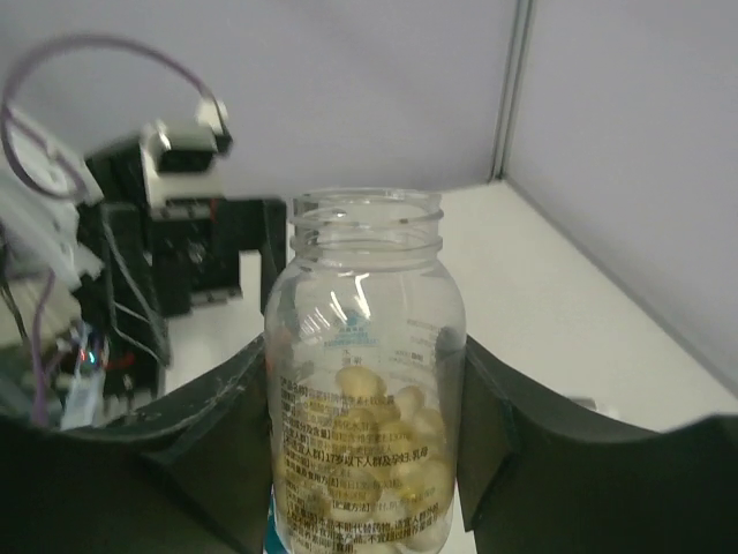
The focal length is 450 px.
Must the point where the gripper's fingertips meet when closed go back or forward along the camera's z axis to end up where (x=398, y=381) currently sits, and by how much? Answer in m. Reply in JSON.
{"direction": "back", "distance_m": 0.049}

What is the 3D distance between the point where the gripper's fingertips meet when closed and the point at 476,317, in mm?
564

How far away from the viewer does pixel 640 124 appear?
25.08 inches

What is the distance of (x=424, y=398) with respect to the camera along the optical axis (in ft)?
0.34

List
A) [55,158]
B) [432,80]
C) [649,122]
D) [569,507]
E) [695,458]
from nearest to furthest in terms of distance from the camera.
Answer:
1. [695,458]
2. [569,507]
3. [55,158]
4. [649,122]
5. [432,80]

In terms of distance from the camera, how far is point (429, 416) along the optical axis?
0.10 metres

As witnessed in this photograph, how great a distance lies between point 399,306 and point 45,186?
0.49 meters

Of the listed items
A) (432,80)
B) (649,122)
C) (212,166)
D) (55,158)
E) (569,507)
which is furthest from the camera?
(432,80)

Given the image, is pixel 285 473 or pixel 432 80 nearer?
pixel 285 473

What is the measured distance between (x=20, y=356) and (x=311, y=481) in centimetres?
69.2

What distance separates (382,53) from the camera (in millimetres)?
815

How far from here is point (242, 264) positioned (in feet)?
2.63

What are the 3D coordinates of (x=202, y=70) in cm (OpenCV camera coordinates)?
(-28.2, -35.0, 74.6)

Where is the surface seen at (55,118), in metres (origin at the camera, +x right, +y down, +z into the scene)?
(-0.513, -0.264, 0.723)

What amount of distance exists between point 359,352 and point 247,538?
4.6 centimetres

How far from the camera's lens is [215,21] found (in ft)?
2.32

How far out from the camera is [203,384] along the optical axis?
0.09 m

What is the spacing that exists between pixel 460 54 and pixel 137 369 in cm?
78.6

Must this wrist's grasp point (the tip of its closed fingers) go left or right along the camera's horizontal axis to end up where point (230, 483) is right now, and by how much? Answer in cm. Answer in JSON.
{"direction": "left", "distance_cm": 2.4}

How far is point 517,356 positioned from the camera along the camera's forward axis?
625 millimetres

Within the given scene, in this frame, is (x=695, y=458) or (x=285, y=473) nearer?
(x=695, y=458)

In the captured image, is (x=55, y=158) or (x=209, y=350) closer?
(x=55, y=158)

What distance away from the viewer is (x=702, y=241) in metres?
0.58

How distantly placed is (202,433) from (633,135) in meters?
0.75

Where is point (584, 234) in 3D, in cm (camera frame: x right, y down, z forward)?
(38.0, -8.1, 79.6)

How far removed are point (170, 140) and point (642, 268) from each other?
2.216 feet

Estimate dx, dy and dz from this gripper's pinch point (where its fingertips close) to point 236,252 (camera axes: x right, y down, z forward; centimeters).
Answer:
(-11.7, -4.2, 24.7)
